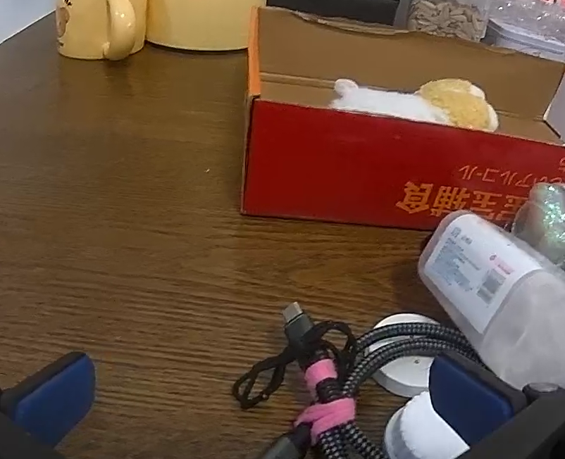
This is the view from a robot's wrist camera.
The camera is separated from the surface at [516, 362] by 17.7 centimetres.
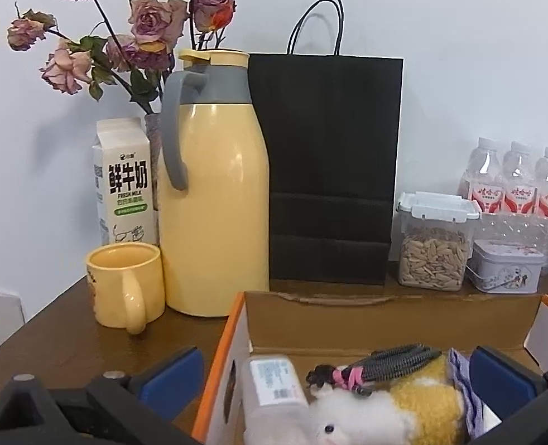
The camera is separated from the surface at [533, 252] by 54.7 centimetres.
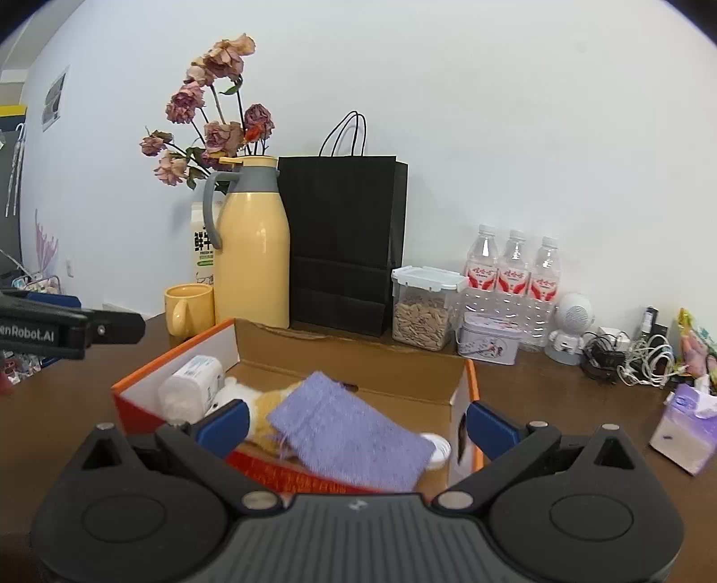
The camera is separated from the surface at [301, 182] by 59.5 centimetres.
